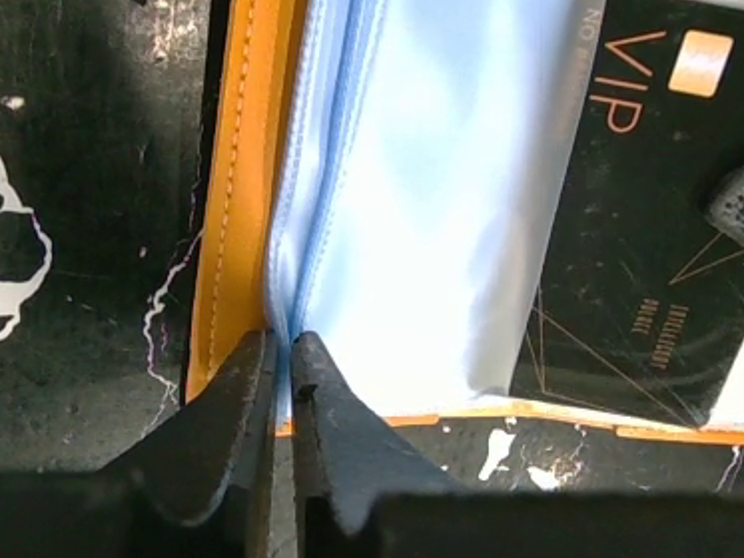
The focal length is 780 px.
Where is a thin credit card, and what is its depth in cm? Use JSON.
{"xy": [649, 295], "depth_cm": 15.8}
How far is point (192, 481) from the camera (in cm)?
7.8
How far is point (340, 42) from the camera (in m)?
0.131
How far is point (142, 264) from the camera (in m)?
0.140
